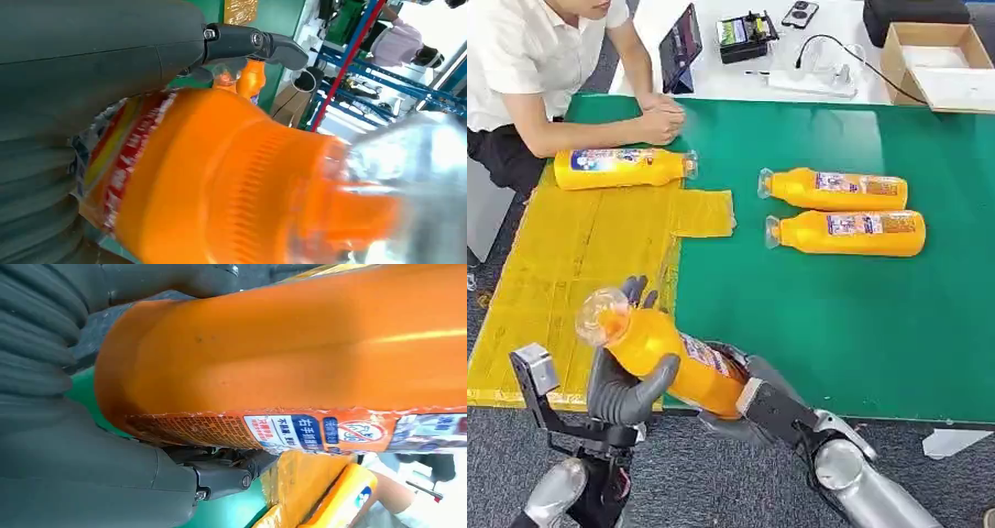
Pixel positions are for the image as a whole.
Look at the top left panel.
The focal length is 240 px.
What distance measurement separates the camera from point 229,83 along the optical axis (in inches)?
19.04

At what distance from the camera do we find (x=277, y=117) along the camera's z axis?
0.968 meters

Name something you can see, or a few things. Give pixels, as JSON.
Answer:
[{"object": "bottle", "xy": [231, 181]}]
